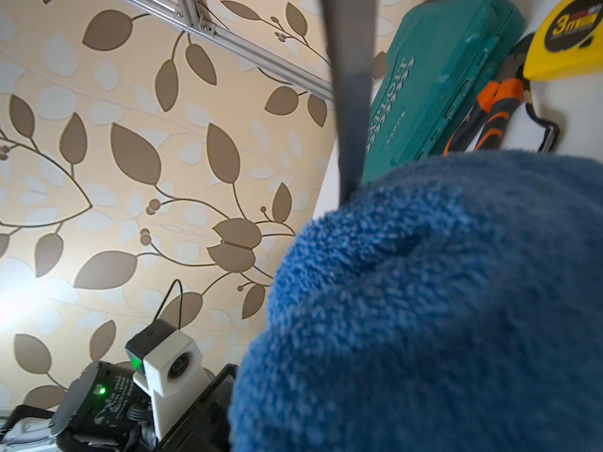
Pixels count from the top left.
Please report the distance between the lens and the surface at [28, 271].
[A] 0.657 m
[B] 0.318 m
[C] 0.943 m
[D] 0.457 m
A

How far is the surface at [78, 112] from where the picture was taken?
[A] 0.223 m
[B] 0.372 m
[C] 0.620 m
C

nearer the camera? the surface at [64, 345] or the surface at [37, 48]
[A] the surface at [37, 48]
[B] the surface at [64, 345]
A

